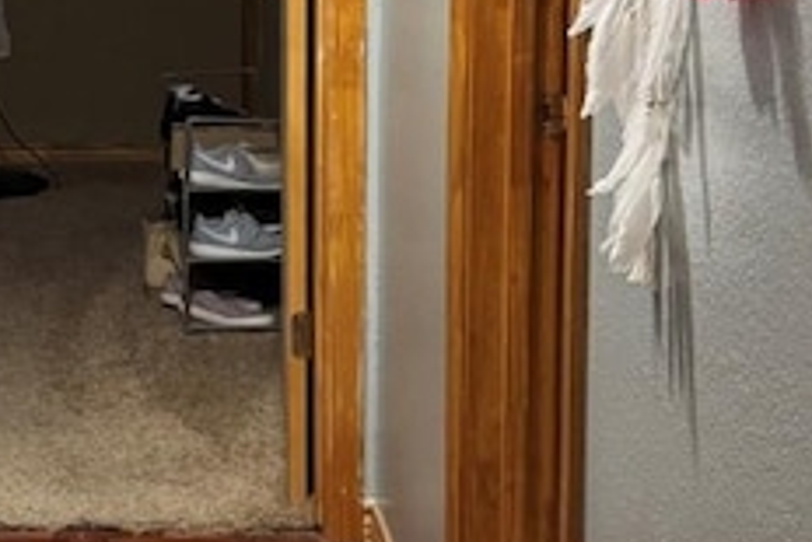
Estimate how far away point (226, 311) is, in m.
4.668
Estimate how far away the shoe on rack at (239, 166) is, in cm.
450.8
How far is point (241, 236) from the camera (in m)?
4.598
